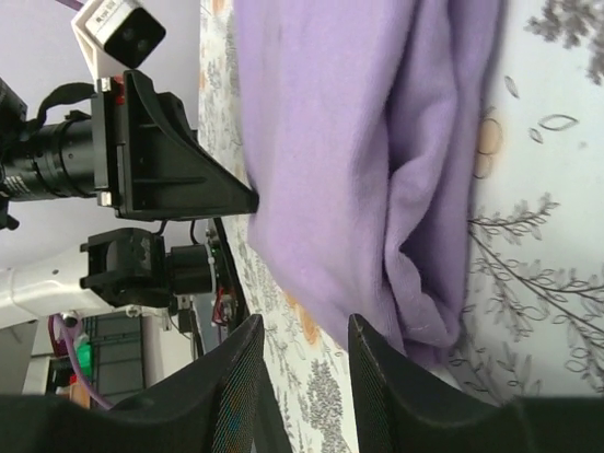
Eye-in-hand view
Measured against the claw, the lavender cloth seen at (x=360, y=92) lies right.
In the pointing direction, the distance still to close between the jaws and the lavender cloth seen at (x=360, y=92) is 1 inch.
